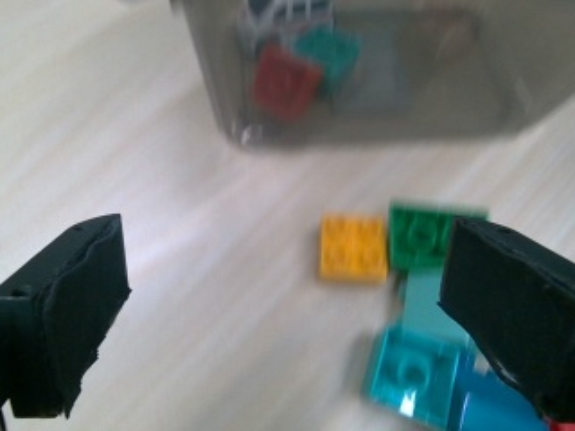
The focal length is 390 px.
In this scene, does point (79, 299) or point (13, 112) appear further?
point (13, 112)

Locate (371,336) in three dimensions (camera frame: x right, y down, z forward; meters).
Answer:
(0.041, 0.060, 0.197)

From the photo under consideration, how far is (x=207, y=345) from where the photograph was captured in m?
0.190

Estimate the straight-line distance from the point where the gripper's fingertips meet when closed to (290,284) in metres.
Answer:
0.096

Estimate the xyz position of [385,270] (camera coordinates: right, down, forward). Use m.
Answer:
(0.046, 0.026, 0.191)

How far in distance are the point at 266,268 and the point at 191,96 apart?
0.129 meters

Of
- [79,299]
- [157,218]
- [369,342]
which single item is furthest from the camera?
[157,218]

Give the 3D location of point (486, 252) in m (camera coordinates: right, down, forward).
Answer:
(0.042, 0.008, 0.086)

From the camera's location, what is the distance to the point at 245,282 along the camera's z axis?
204mm

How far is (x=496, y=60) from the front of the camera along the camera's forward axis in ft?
0.576

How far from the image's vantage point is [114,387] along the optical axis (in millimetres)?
179

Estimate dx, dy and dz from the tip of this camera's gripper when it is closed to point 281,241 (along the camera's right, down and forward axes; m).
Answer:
(-0.002, 0.007, 0.101)

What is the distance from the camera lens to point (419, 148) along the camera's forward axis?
245 mm

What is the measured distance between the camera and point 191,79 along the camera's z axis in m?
0.260

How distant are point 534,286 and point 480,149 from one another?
194mm

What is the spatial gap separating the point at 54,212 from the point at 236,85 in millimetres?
130

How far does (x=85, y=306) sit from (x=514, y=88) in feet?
0.693

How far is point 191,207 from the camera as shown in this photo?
8.69 inches

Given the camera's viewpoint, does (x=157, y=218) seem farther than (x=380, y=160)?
No

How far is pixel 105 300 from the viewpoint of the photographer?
0.261 feet

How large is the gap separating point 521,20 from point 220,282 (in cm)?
17.2

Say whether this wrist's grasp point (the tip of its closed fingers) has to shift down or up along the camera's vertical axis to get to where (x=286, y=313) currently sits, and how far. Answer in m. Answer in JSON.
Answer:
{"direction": "down", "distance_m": 0.042}

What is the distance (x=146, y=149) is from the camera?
0.772 feet

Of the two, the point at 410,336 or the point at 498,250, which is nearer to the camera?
the point at 498,250

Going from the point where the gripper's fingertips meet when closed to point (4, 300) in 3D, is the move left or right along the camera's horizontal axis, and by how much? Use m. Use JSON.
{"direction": "left", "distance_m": 0.043}

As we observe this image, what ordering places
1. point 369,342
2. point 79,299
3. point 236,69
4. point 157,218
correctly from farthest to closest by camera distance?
point 157,218 → point 369,342 → point 236,69 → point 79,299

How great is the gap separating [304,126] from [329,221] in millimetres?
62
